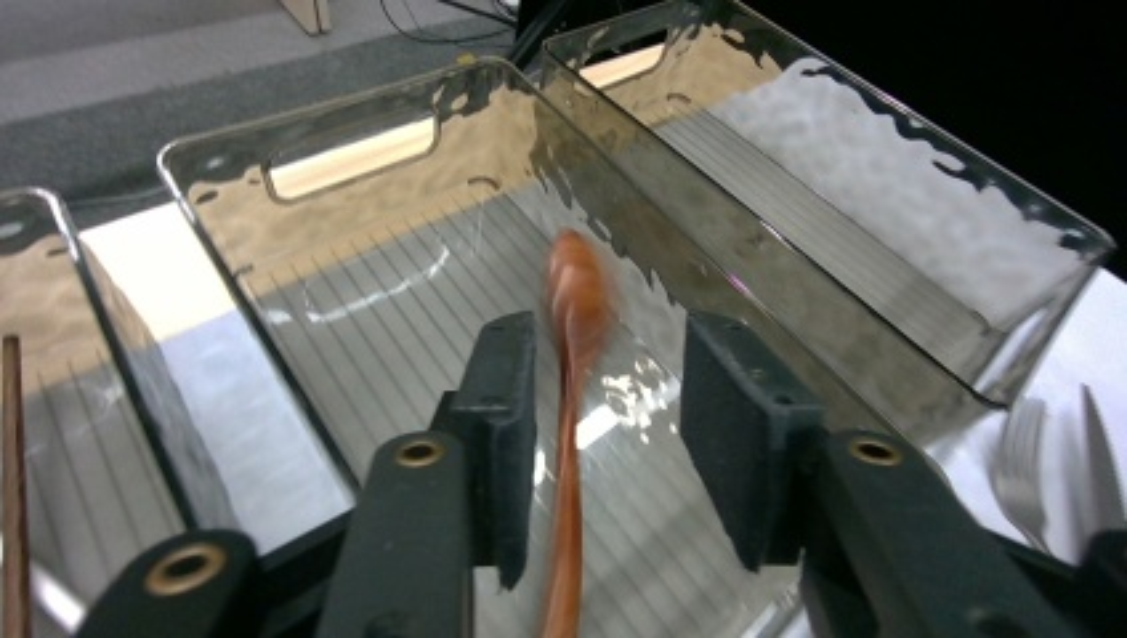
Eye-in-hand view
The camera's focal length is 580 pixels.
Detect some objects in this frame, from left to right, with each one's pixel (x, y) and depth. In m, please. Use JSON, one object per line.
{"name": "clear plastic tray", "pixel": [97, 493], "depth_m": 0.207}
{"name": "clear plastic tray", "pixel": [368, 240], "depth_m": 0.294}
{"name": "clear plastic tray", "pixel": [886, 243], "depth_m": 0.359}
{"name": "silver fork", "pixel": [1016, 461], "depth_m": 0.283}

